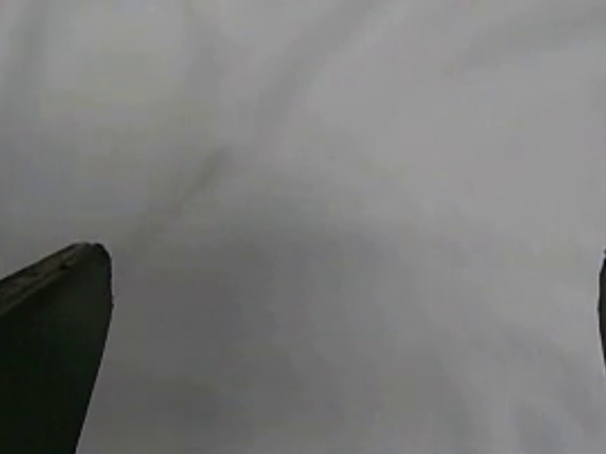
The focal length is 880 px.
Query: Estimate depth: pixel x=439, y=354. I need it in cm. Return JSON.
Result: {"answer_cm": 29.7}
Query: Estimate the camera's range to pixel x=468, y=43. I need it in cm. Return JSON.
Result: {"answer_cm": 27.5}
Query: Work out how far pixel x=294, y=1 is from the camera's viewpoint. I need it in cm. Return JSON.
Result: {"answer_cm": 26.4}
Query: Quick sanity check: pixel x=434, y=314 more than 70 cm out from the camera? Return JSON.
Result: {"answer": false}
Query: If I'm looking through this camera, how far away is pixel x=394, y=291 in cm? Return JSON.
Result: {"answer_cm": 28.9}
